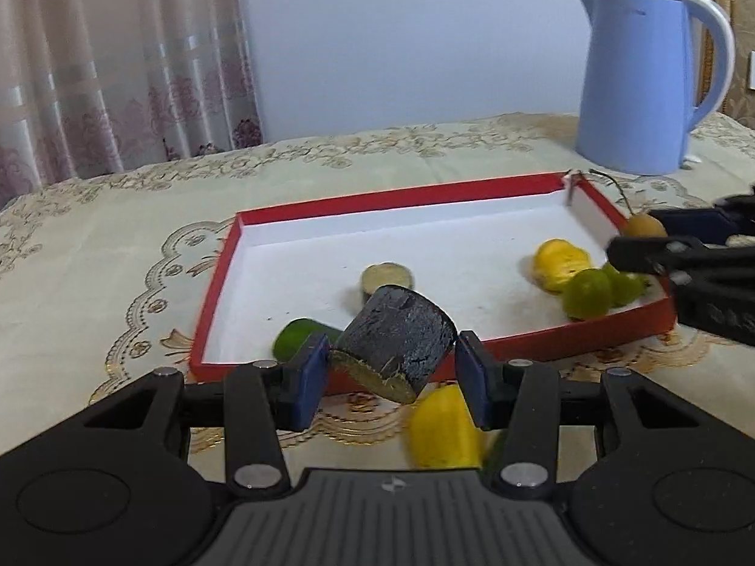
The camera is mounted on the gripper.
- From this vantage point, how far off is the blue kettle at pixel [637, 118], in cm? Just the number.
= 47.8
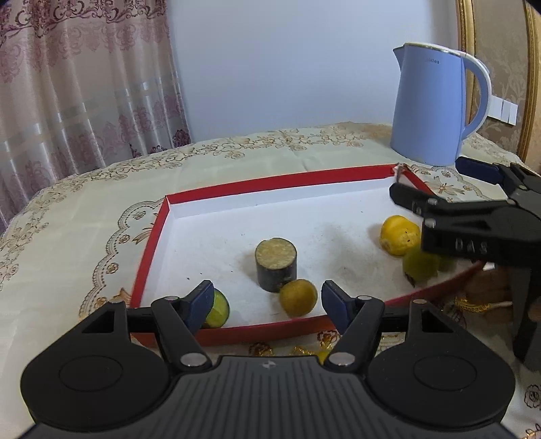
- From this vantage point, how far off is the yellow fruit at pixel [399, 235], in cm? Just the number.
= 22.6
